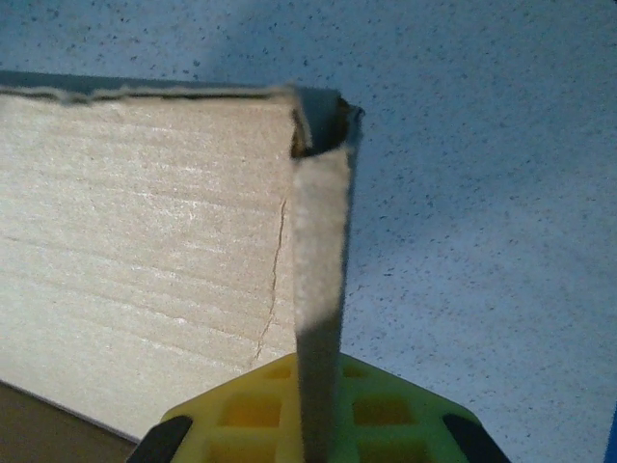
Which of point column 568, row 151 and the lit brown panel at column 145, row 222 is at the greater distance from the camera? Point column 568, row 151
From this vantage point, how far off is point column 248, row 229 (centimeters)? 17.0 centimeters
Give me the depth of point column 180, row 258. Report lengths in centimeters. 17.3 centimeters
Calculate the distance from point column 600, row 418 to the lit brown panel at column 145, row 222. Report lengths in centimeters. 47.8 centimeters
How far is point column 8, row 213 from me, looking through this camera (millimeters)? 170 millimeters
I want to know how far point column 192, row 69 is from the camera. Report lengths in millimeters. 250 millimeters
